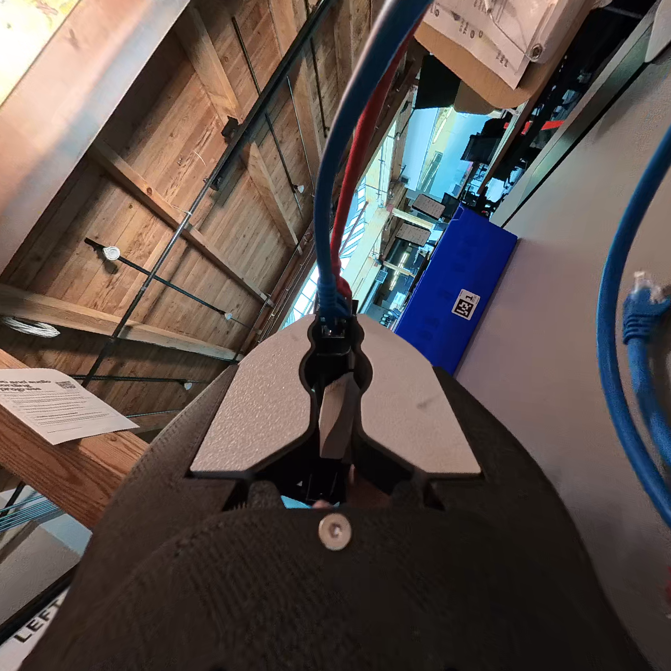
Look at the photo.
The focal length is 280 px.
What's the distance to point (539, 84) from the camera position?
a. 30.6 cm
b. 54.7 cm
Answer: a.
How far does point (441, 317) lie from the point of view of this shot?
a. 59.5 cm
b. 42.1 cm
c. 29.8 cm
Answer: b.
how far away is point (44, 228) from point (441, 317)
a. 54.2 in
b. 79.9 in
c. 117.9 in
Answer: c.
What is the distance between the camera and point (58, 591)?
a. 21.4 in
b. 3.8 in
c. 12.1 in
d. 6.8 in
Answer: a.
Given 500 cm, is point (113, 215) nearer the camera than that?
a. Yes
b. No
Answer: a.
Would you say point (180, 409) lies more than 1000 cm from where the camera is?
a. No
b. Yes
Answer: a.
